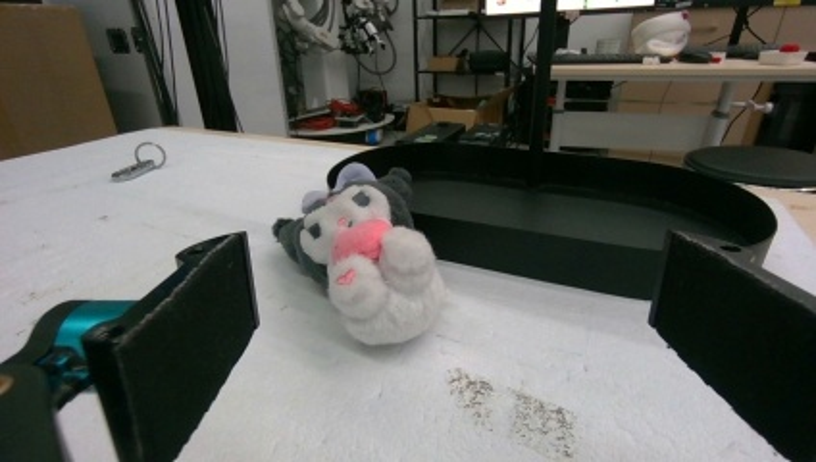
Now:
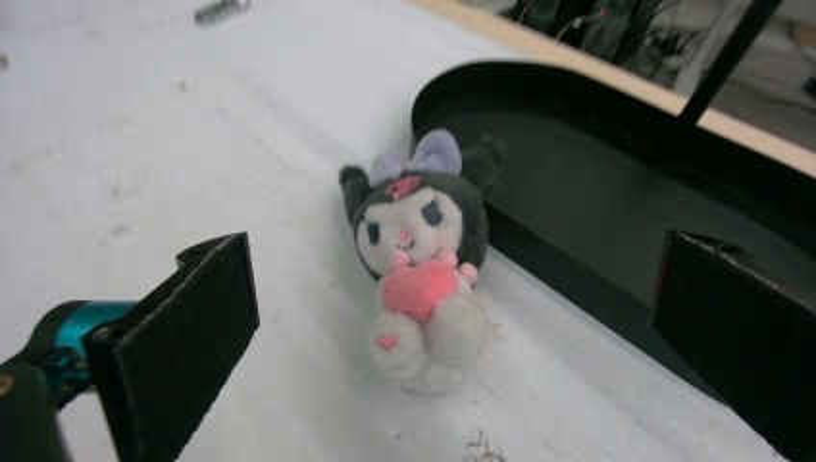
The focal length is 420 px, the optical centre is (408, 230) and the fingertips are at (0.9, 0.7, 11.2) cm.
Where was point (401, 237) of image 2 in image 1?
[339, 223]
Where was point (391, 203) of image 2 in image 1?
[325, 204]
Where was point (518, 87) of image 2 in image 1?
[408, 164]
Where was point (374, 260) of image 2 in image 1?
[319, 250]
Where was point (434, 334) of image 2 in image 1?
[386, 260]
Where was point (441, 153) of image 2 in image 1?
[358, 176]
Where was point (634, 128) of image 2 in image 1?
[503, 168]
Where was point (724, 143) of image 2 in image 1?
[571, 157]
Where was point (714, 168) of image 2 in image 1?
[571, 178]
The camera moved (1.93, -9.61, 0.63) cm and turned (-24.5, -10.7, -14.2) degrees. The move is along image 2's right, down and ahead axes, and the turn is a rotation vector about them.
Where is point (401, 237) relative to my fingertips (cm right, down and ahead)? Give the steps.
Same point in image 1: (339, 223)
Lens distortion: small
Without the rotation = (339, 223) rotated by (24.5, 10.7, 14.2) degrees = (443, 24)
Disparity in y = 24 - 237 = -213 px
Pixels from centre = 24 - 230 = -206 px
Depth = (focal length * move down - pixels from centre * move ahead) / disparity = (420 * (-9.61) - (-206) * 0.63) / (-213) = (-4036.2 - (-129.78)) / (-213) = -3906.42 / (-213) = 18.3 cm
Right of the camera = (x - centre x) * depth / focal length = (401 - 408) * 18.3 / 420 = -0.3 cm
Down from the camera = (y - centre y) * depth / focal length = (237 - 230) * 18.3 / 420 = 0.3 cm
From the fingertips = (right, down, depth) - fingertips = (-0.3, 0.3, 18.3) - (0.9, 0.7, 11.2) = (-1.2, -0.4, 7.1) cm
If I closed now, would that point be between the fingertips? no
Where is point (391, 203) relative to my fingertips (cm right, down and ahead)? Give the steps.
Same point in image 1: (325, 204)
Lens distortion: small
Without the rotation = (325, 204) rotated by (24.5, 10.7, 14.2) degrees = (433, -3)
Disparity in y = -3 - 203 = -206 px
Pixels from centre = -3 - 230 = -233 px
Depth = (focal length * move down - pixels from centre * move ahead) / disparity = (420 * (-9.61) - (-233) * 0.63) / (-206) = (-4036.2 - (-146.79)) / (-206) = -3889.41 / (-206) = 18.9 cm
Right of the camera = (x - centre x) * depth / focal length = (391 - 408) * 18.9 / 420 = -0.8 cm
Down from the camera = (y - centre y) * depth / focal length = (203 - 230) * 18.9 / 420 = -1.2 cm
From the fingertips = (right, down, depth) - fingertips = (-0.8, -1.2, 18.9) - (0.9, 0.7, 11.2) = (-1.7, -1.9, 7.7) cm
If I closed now, would that point be between the fingertips? no
